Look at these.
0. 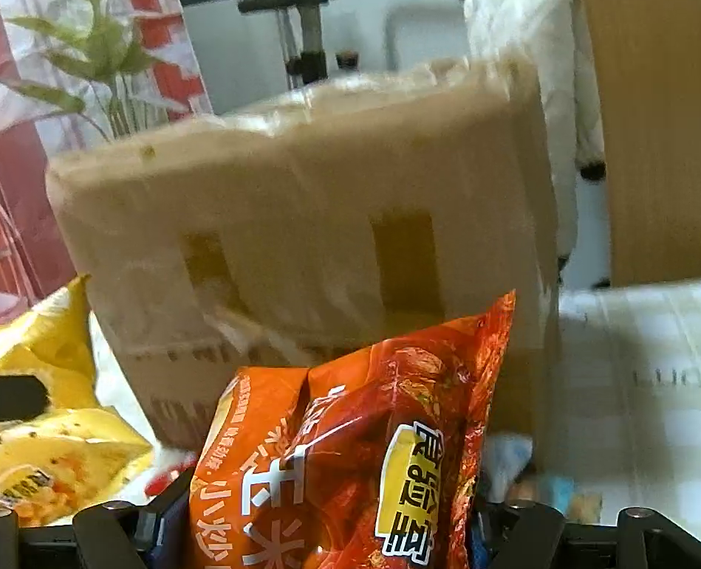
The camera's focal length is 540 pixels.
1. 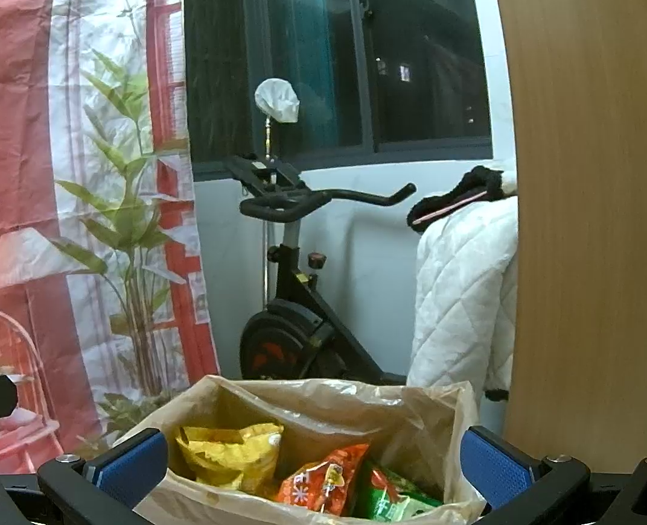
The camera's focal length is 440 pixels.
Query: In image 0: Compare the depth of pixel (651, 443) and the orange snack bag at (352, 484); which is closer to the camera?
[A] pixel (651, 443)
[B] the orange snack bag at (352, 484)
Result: [B] the orange snack bag at (352, 484)
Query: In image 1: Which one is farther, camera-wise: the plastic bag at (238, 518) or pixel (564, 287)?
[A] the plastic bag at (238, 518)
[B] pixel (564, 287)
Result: [B] pixel (564, 287)
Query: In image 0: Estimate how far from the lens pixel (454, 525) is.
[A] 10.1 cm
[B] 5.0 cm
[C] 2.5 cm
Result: [A] 10.1 cm
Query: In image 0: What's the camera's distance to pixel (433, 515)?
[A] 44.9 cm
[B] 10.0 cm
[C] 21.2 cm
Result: [B] 10.0 cm
